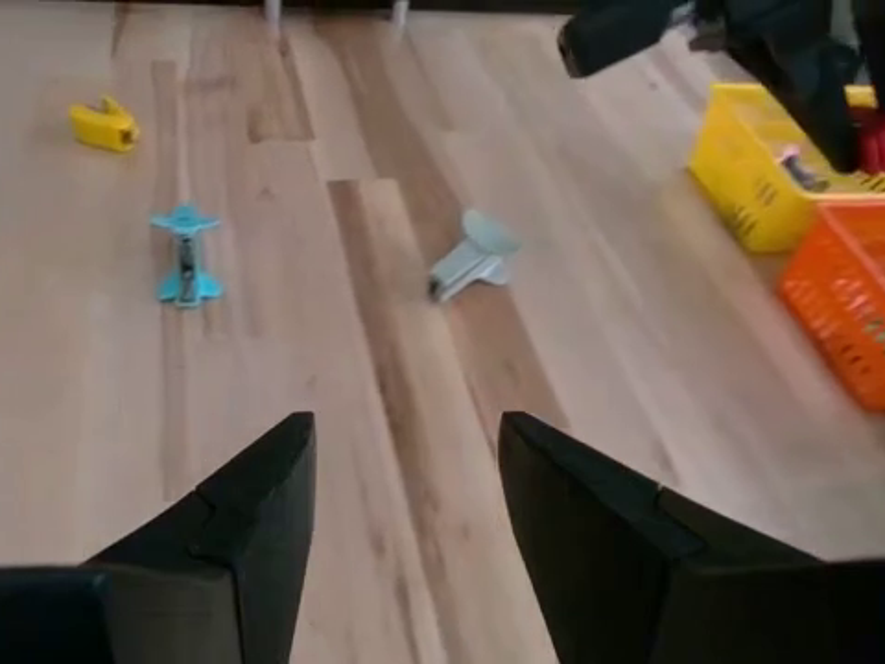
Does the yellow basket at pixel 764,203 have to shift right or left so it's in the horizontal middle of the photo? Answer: left
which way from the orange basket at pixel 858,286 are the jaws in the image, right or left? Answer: left
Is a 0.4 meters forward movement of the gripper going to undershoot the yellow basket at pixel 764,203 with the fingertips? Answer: no
